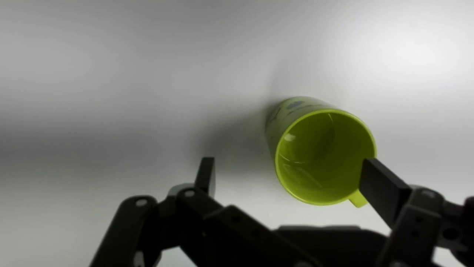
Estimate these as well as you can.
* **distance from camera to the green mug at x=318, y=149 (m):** 0.32
